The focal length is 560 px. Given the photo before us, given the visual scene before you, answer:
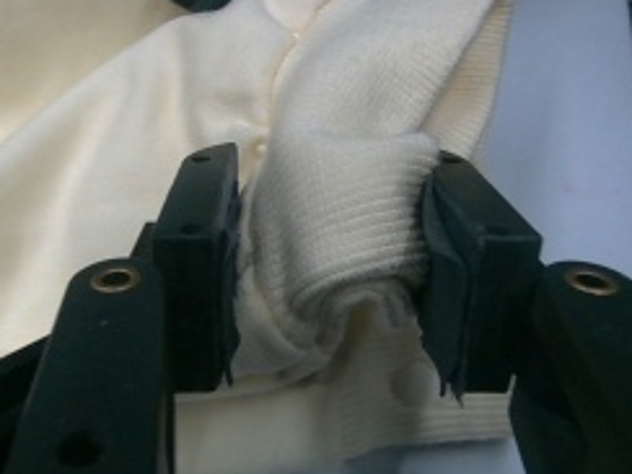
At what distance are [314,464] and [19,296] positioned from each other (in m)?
0.069

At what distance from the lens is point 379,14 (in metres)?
0.102

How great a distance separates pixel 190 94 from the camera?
0.108 m

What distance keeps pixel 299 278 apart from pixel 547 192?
8.5cm

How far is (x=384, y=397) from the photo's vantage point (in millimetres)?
107

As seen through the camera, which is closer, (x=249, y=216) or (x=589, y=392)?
(x=589, y=392)

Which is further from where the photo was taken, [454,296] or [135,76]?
[135,76]

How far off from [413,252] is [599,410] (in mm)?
33

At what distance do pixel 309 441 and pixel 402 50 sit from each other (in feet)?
0.255

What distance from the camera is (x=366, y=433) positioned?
11.4 centimetres

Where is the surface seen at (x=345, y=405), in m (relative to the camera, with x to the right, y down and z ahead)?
(0.005, 0.032, 0.109)

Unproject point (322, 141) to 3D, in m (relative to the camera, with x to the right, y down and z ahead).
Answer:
(0.001, -0.015, 0.087)

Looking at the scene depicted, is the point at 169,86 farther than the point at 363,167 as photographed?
Yes

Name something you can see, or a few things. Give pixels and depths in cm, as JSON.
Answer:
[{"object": "ribbed hem", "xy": [340, 224], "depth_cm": 8.3}]

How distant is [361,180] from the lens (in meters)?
0.084

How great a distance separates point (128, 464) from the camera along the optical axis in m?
0.047

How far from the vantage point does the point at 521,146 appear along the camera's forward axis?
149mm

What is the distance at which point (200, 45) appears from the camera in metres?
0.112
